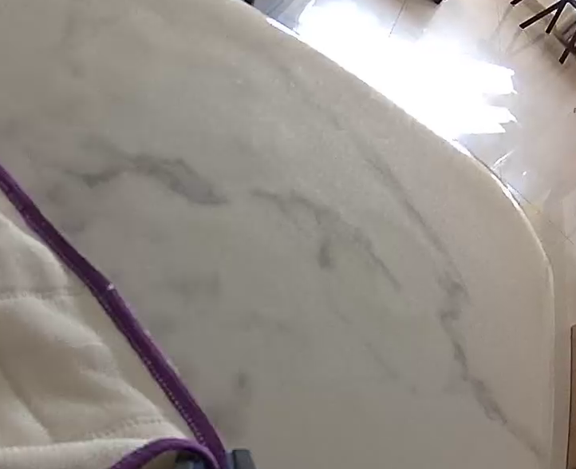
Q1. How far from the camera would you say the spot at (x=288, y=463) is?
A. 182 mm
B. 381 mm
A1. A

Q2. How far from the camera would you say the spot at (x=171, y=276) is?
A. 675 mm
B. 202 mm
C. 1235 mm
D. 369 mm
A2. B

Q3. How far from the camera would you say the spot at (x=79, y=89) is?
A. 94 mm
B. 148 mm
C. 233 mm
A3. C

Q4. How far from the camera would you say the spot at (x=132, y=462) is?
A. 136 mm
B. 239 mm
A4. A

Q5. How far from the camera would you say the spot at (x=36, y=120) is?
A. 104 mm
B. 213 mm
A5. B

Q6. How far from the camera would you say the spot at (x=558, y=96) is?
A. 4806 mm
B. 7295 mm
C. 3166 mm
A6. C

